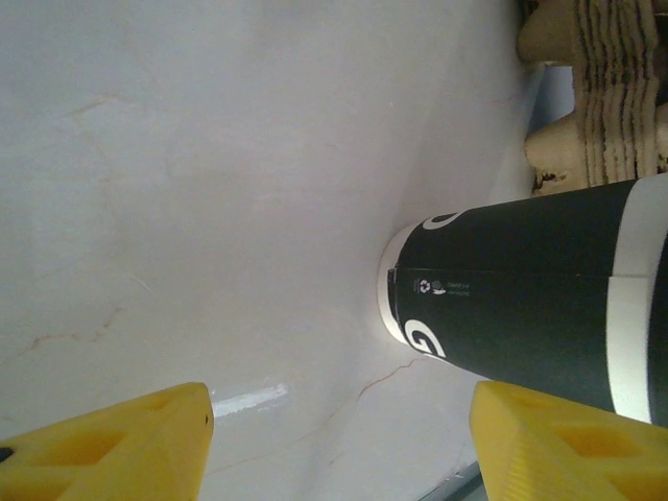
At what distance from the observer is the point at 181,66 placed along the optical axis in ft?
0.407

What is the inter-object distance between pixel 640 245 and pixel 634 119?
148mm

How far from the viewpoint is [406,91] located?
0.641ft

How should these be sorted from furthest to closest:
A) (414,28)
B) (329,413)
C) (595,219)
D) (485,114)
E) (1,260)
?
(485,114) → (414,28) → (329,413) → (595,219) → (1,260)

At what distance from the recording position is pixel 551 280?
0.123 metres

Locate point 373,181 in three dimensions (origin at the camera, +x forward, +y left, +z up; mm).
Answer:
(181, -17, 30)

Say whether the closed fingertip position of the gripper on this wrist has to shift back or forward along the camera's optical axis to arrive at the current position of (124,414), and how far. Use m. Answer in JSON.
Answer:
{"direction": "back", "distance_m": 0.019}

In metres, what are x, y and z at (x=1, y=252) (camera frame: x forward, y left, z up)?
(0.096, 0.079, -0.001)

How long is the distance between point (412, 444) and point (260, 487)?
0.088m

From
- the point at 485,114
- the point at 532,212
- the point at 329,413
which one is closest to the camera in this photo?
the point at 532,212

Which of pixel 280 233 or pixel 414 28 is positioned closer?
pixel 280 233

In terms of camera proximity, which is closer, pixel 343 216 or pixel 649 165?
pixel 343 216

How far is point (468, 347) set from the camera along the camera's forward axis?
15.0 cm

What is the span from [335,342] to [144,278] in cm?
8.0

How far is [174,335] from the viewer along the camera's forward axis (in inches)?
4.88

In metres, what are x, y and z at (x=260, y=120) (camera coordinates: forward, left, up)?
(0.143, 0.026, 0.045)

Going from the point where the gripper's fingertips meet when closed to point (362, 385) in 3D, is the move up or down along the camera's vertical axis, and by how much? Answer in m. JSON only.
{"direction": "down", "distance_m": 0.024}

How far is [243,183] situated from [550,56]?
22.8 centimetres

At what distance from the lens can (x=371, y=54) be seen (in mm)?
179

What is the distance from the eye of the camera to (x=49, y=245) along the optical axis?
103 millimetres

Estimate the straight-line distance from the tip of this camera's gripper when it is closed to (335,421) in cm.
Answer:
8.2

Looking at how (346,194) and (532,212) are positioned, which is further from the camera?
(346,194)

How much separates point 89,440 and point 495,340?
12.0cm

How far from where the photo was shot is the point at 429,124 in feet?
0.681

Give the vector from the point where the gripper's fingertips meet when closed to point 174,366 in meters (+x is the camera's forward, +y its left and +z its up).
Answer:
(0.030, 0.050, -0.001)

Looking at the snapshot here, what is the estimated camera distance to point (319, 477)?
0.162m

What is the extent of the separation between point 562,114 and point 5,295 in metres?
0.365
